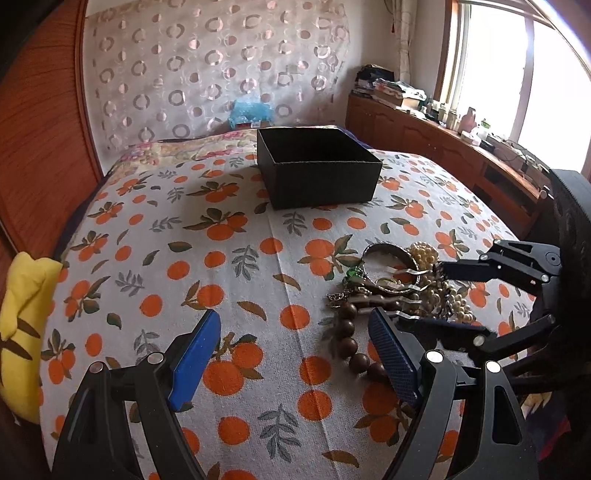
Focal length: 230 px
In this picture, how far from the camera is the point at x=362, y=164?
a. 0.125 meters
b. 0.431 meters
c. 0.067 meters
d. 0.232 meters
d
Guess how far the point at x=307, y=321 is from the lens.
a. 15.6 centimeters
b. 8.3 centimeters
a
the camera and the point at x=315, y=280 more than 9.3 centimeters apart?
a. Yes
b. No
a
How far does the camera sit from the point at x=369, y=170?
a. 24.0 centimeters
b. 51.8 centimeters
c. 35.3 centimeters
a
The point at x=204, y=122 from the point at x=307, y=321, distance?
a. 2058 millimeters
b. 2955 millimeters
a
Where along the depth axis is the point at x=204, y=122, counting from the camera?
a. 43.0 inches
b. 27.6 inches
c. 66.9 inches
c
